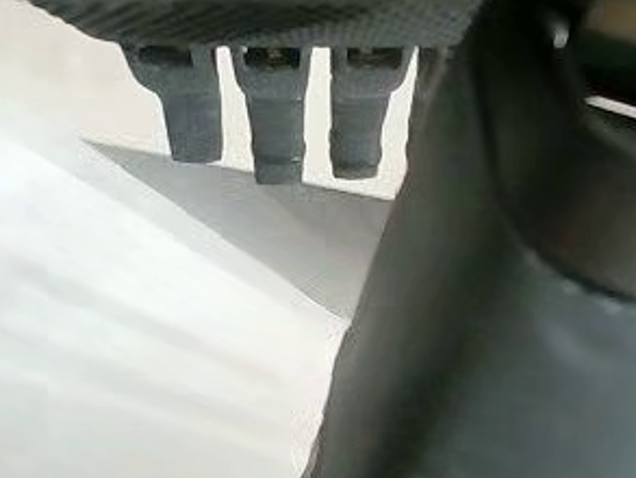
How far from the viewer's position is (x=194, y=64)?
112 millimetres

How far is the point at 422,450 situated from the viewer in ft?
0.210

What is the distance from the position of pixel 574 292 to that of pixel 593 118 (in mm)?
13

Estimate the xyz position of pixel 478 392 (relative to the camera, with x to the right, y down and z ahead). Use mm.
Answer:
(14, 14, 57)

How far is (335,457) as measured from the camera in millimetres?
78

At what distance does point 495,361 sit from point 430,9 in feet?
0.140

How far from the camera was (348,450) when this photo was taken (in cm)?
7.4

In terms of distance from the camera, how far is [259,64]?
0.121 metres

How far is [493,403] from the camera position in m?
0.057

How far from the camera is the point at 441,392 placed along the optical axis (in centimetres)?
6.0

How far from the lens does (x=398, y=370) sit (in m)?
0.064

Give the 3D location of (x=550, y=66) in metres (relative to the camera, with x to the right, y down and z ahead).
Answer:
(0.018, -0.013, 0.049)

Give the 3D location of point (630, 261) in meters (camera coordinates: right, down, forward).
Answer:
(0.023, 0.002, 0.047)

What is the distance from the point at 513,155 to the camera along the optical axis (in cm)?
5.0
